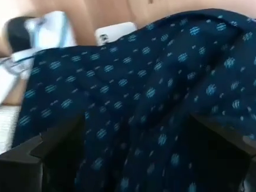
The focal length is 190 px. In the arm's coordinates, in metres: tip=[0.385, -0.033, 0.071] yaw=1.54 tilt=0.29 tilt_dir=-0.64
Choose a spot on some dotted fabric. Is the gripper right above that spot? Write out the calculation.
Dotted fabric: pixel (161, 92)
Where the gripper would land: (136, 103)
Gap right in the image ≈ 0.015 m
Gap up in the image ≈ 0.006 m
Image right, in the arm's axes = (cos(yaw), sin(yaw)) = (cos(1.54), sin(1.54)) = (0.031, 1.000)
Image up, in the arm's axes = (-sin(yaw), cos(yaw)) = (-1.000, 0.031)
Move = gap right · image right + gap up · image up = 0.015 · (0.031, 1.000) + 0.006 · (-1.000, 0.031) = (-0.006, 0.015) m
Target = tip + move = (0.385, -0.033) + (-0.006, 0.015) = (0.379, -0.018) m
Length of the move = √((-0.006)² + 0.015²) = 0.016 m
Lined up (within 0.02 m)? 0.016 < 0.02, so yes
